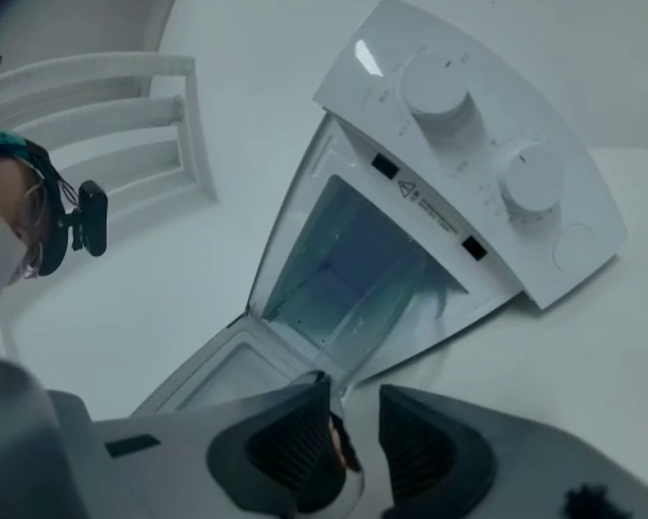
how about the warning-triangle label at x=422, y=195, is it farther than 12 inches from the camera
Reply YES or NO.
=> NO.
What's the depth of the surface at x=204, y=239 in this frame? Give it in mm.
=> Roughly 742 millimetres from the viewpoint.
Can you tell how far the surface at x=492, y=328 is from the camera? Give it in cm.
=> Approximately 15.6 centimetres.
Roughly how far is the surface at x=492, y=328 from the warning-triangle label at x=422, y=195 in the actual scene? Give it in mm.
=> I get 155 millimetres.
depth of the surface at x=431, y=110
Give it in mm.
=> I'd estimate 92 millimetres.
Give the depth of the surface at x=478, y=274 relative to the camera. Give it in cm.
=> I'd say 14.9 centimetres.
